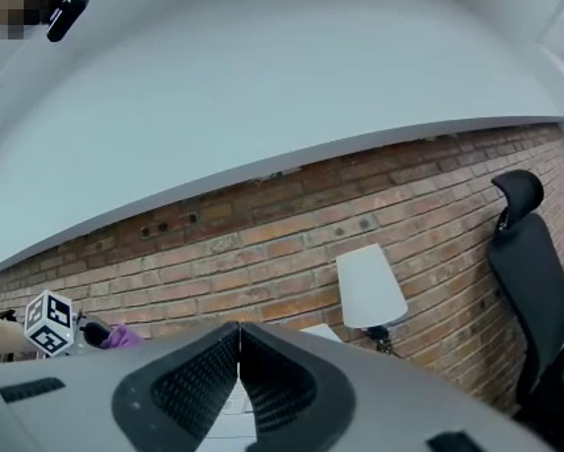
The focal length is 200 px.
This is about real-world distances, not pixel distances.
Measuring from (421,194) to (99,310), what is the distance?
4.139 ft

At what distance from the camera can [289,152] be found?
52.9cm

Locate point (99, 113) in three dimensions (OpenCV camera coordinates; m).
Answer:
(-0.801, -0.530, 0.593)

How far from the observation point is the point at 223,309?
21.89 inches

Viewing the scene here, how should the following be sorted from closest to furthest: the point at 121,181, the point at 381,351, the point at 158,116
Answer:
1. the point at 381,351
2. the point at 121,181
3. the point at 158,116

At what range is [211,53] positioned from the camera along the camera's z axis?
658 mm

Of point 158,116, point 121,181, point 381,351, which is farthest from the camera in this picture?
point 158,116

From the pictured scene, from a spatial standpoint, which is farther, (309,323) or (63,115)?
(63,115)

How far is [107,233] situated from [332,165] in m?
0.90

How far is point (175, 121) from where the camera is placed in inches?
22.05

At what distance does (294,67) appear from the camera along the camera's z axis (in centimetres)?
62.1

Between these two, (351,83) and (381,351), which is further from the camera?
(351,83)

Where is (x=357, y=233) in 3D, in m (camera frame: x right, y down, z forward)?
(0.235, 0.024, 0.620)

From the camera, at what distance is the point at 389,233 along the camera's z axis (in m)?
0.62

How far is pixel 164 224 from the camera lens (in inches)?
24.24

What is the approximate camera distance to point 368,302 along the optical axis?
0.43 m

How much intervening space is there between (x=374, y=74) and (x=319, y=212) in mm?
560

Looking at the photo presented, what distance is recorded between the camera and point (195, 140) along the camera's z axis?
1.766ft

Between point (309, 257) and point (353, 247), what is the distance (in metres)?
0.14

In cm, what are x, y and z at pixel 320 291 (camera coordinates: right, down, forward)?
(11.7, 19.1, 57.5)

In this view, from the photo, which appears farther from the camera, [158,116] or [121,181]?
[158,116]

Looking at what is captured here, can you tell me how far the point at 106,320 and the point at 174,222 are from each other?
0.48m

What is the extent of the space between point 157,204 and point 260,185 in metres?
0.35
